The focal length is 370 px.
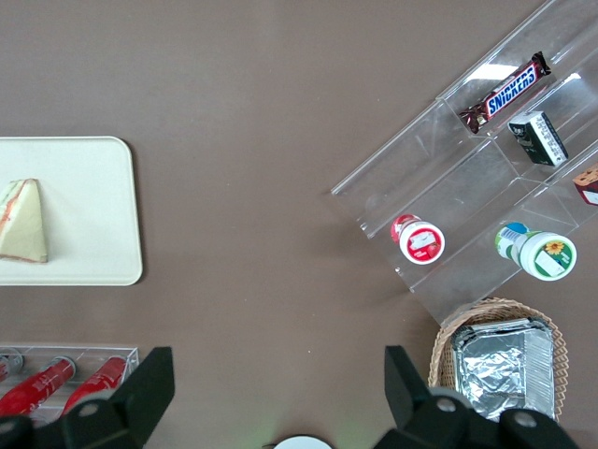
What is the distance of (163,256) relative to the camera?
630 mm

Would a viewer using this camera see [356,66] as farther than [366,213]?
No

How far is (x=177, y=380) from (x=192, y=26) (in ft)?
2.020

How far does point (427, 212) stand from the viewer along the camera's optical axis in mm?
598

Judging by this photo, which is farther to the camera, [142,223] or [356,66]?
[142,223]

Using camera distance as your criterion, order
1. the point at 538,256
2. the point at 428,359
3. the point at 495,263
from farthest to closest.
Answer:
1. the point at 428,359
2. the point at 495,263
3. the point at 538,256

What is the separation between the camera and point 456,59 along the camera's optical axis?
0.553 m

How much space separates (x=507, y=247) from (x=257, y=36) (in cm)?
45.1

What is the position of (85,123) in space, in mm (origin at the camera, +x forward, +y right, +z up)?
(590, -346, 156)

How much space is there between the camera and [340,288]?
0.631 meters

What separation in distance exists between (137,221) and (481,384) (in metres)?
0.598

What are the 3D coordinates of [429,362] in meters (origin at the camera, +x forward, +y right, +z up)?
(0.666, 0.223, -0.252)

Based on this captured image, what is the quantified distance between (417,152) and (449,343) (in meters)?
0.306

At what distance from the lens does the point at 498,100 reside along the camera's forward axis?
510 mm

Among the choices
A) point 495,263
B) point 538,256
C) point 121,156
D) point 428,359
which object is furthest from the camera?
point 428,359

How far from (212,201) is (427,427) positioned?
1.817 feet

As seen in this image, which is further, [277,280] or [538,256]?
[277,280]

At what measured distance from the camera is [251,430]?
27.36 inches

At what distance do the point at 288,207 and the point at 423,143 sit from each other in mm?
235

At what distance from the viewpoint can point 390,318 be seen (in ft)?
2.105

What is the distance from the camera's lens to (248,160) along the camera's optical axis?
1.945ft

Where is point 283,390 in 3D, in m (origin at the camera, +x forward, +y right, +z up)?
(0.677, -0.039, -0.307)

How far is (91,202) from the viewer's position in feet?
2.013
